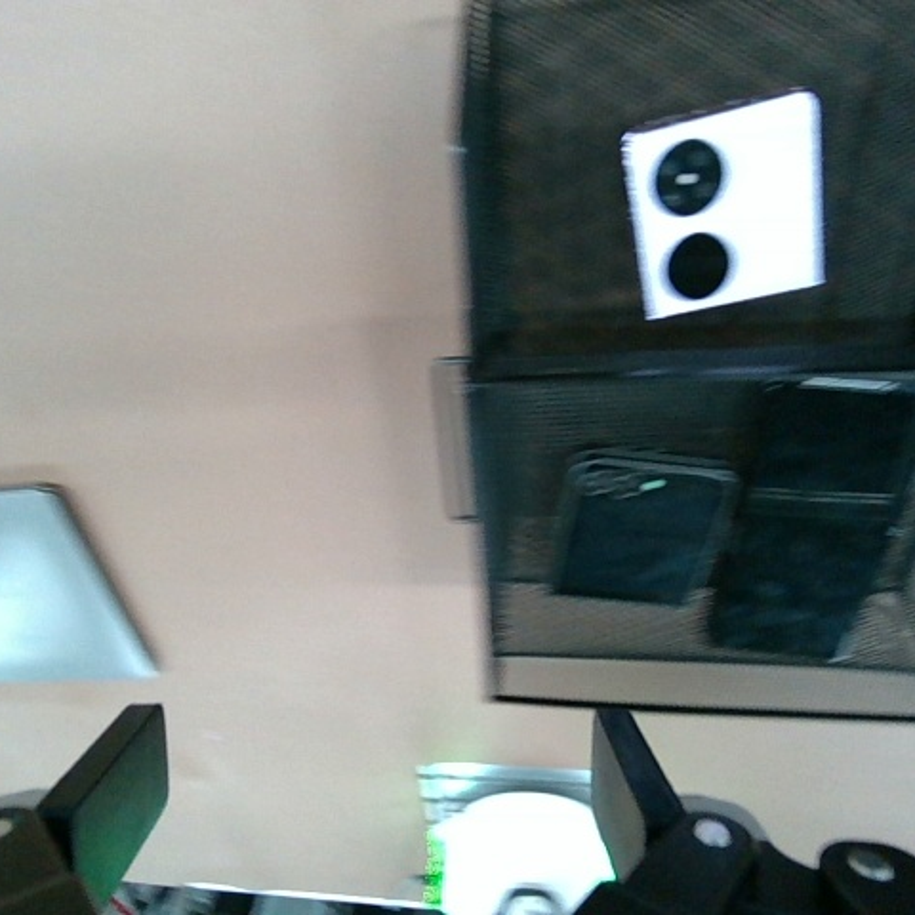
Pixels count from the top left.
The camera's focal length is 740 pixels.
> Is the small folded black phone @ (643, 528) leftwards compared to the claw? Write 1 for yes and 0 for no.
0
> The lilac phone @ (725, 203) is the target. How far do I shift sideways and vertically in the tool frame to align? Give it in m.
0.136 metres right; 0.151 metres up
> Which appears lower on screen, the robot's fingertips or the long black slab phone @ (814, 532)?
the robot's fingertips
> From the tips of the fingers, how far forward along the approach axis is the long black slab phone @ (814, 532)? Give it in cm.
17.2 centimetres
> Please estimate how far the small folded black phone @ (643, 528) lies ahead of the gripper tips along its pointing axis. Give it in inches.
7.3 inches
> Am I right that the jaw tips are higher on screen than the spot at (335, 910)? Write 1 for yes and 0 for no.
1
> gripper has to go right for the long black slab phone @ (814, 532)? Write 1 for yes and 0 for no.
1
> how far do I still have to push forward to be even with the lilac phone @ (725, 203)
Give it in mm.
167 millimetres
